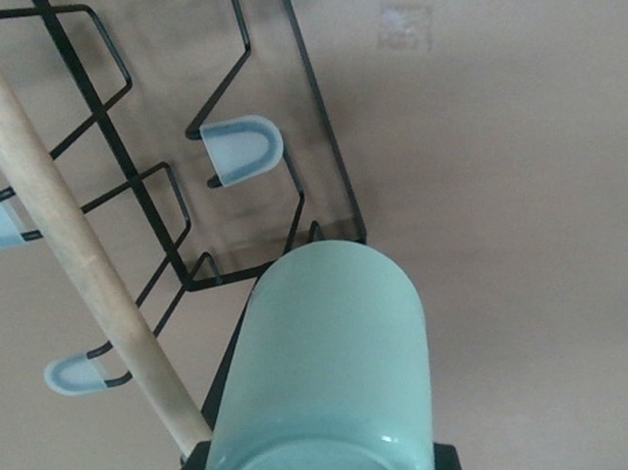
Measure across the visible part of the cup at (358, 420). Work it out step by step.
Physical size ≈ 5.5 cm
Opposite edges: (225, 391), (431, 436)
Size in the image = sqrt((431 - 225)^2 + (436 - 391)^2) = 211 px
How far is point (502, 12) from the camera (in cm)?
28.6
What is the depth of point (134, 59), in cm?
29.9
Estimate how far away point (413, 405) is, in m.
0.137
